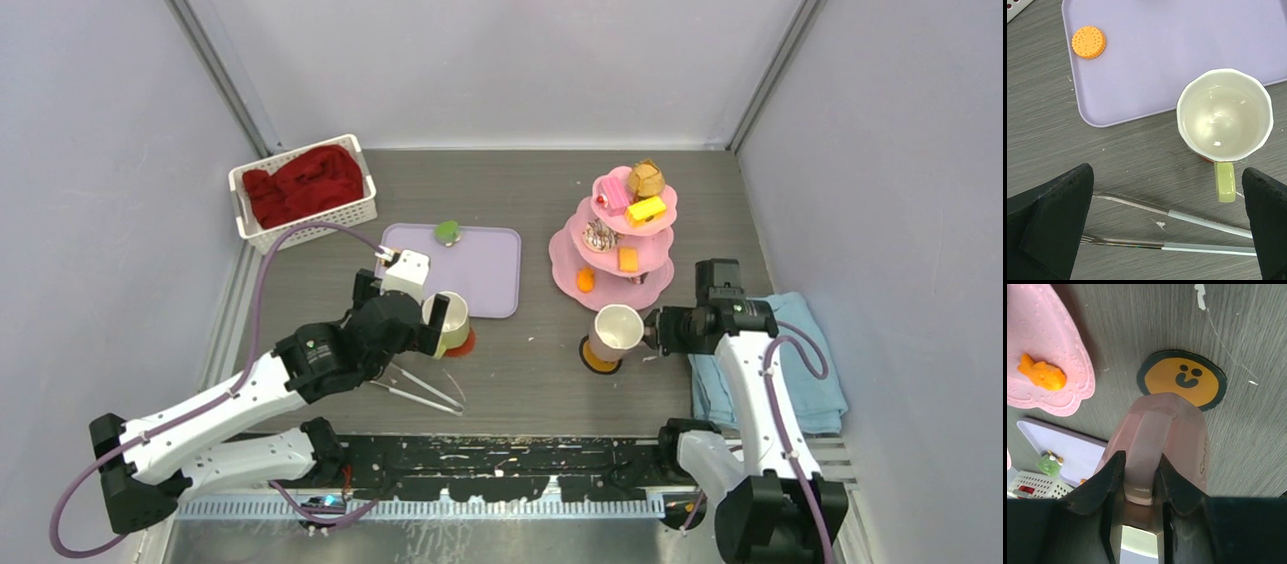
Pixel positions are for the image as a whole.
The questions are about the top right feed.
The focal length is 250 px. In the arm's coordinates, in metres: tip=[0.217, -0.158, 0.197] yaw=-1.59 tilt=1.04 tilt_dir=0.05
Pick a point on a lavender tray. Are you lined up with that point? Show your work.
Lavender tray: pixel (1156, 58)
Spot straight below the gripper: (1184, 178)
Gap right in the picture ≈ -0.036 m
Gap up in the picture ≈ 0.165 m
Picture right, in the arm's axes = (cos(yaw), sin(yaw)) = (cos(-1.59), sin(-1.59)) = (-0.019, -1.000)
Picture up, in the arm's axes = (-sin(yaw), cos(yaw)) = (1.000, -0.019)
Move = gap right · picture right + gap up · picture up = -0.036 · (-0.019, -1.000) + 0.165 · (1.000, -0.019) = (0.166, 0.033) m
New position = tip + move = (0.217, -0.158) + (0.166, 0.033) = (0.383, -0.125) m
Length of the move = √(0.166² + 0.033²) = 0.169 m
Lined up (within 0.02 m)? 0.169 ≥ 0.02, so no
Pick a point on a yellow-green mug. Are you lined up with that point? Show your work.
Yellow-green mug: pixel (1225, 114)
Spot straight below the gripper: (1184, 178)
Gap right in the picture ≈ 0.053 m
Gap up in the picture ≈ 0.079 m
Picture right, in the arm's axes = (cos(yaw), sin(yaw)) = (cos(-1.59), sin(-1.59)) = (-0.019, -1.000)
Picture up, in the arm's axes = (-sin(yaw), cos(yaw)) = (1.000, -0.019)
Move = gap right · picture right + gap up · picture up = 0.053 · (-0.019, -1.000) + 0.079 · (1.000, -0.019) = (0.078, -0.055) m
New position = tip + move = (0.217, -0.158) + (0.078, -0.055) = (0.295, -0.213) m
Length of the move = √(0.078² + (-0.055)²) = 0.095 m
Lined up (within 0.02 m)? 0.095 ≥ 0.02, so no
